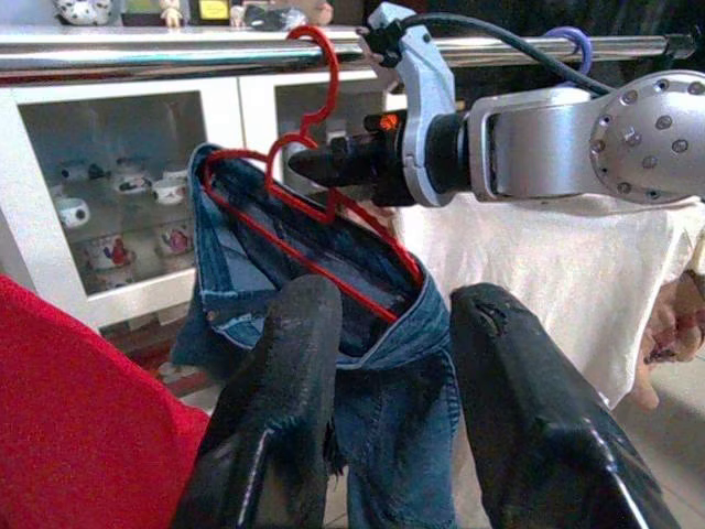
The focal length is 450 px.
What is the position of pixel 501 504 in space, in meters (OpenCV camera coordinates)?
(0.022, 0.036, 0.067)

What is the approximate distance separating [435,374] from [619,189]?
0.188 metres

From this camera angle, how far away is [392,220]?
0.531 meters

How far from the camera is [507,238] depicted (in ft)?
1.711

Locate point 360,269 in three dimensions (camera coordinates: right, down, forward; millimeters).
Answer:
(3, 5, 375)

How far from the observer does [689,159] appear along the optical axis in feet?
0.635

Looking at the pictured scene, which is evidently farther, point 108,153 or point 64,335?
point 108,153

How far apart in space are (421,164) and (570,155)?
0.081 meters

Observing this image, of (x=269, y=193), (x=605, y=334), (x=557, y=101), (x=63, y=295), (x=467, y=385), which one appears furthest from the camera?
(x=63, y=295)

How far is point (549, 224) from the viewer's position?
515 mm

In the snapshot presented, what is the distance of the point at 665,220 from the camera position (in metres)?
0.482

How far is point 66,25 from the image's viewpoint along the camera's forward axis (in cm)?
82.9

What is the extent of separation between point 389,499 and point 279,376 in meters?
0.400

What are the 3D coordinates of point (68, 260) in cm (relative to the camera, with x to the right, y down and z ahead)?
(-46.6, -0.5, 72.0)

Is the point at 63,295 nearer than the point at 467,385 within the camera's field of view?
No

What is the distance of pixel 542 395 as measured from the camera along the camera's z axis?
6.2cm

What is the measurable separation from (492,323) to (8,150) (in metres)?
0.751

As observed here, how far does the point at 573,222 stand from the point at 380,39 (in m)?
0.354

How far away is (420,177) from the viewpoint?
0.871 ft

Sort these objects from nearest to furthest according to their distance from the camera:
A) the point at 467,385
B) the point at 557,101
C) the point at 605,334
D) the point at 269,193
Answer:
the point at 467,385 → the point at 557,101 → the point at 269,193 → the point at 605,334

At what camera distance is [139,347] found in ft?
2.979

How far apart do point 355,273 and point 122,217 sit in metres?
0.637

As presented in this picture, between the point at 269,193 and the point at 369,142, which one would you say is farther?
the point at 269,193
